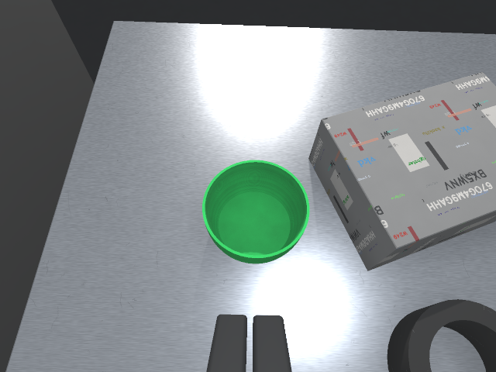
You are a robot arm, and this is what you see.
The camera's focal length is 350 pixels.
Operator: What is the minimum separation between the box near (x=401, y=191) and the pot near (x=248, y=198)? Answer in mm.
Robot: 42 mm.
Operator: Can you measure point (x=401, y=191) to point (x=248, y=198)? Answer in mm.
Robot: 165 mm.
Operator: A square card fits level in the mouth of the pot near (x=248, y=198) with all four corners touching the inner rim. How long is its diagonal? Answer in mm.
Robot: 102 mm.
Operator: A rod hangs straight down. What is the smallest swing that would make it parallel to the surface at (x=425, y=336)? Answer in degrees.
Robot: 90 degrees.
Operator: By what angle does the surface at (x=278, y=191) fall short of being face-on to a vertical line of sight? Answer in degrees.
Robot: 70 degrees.
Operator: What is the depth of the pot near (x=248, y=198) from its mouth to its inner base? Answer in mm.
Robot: 50 mm.
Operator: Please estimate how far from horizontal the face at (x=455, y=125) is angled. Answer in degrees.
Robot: 0 degrees.
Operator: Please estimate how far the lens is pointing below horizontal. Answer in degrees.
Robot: 62 degrees.
